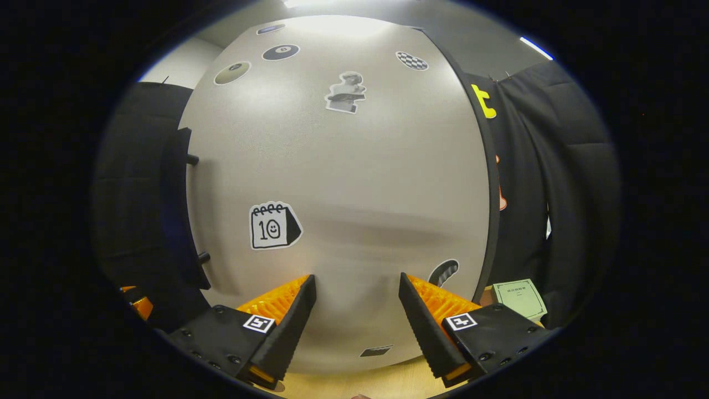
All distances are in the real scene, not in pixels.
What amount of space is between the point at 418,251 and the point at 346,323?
124 millimetres

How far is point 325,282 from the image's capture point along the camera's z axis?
0.15 m

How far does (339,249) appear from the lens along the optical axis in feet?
0.51

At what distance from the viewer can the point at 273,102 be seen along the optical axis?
0.467ft

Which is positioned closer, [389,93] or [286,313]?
[286,313]

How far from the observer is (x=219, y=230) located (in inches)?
5.46

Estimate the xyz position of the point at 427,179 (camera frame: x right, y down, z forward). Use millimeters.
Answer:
(73, -28, 166)

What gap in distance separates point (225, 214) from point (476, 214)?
27.4cm

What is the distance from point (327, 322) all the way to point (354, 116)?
25.0 cm

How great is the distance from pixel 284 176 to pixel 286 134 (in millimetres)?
46

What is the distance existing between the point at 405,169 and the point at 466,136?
105mm

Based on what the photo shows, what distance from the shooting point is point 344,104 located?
0.15 meters

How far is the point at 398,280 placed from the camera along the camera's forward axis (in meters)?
0.16

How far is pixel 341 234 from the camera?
6.12 inches

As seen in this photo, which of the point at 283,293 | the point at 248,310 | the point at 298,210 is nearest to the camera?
the point at 248,310

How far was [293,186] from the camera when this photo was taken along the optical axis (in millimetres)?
149

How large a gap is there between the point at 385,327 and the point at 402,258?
0.11 m

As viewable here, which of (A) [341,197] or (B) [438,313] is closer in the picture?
(B) [438,313]

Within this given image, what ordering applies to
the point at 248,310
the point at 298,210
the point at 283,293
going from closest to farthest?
the point at 248,310
the point at 283,293
the point at 298,210

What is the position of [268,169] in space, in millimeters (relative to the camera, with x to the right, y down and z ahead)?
(-79, -35, 145)

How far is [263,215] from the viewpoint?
14.5 centimetres

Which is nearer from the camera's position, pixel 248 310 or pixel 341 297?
pixel 248 310

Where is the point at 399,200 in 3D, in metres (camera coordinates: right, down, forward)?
(0.041, -0.003, 0.162)
